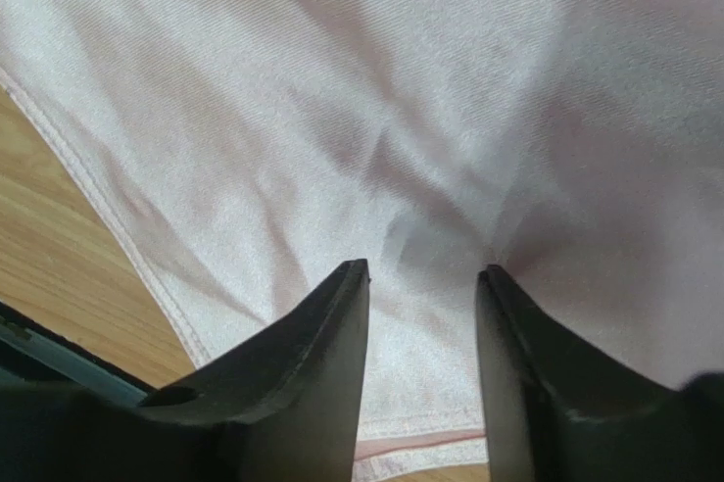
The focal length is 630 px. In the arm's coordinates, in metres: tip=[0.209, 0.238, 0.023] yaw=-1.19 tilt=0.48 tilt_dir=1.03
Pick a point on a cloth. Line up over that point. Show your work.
Cloth: at (653, 76)
Where the gripper would land: (433, 251)
Gap right in the image ≈ 0.044 m
Gap up in the image ≈ 0.049 m
Image right, in the arm's axes = (cos(yaw), sin(yaw)) = (cos(-1.19), sin(-1.19)) = (0.372, -0.928)
Image up, in the arm's axes = (-sin(yaw), cos(yaw)) = (0.928, 0.372)
Move = gap right * image right + gap up * image up = 0.044 * (0.372, -0.928) + 0.049 * (0.928, 0.372) = (0.062, -0.023) m
New position = tip + move = (0.209, 0.238) + (0.062, -0.023) = (0.271, 0.215) m
Distance to move = sqrt(0.062^2 + (-0.023)^2) = 0.066 m
Already lined up (within 0.02 m)? 0.066 >= 0.02, so no
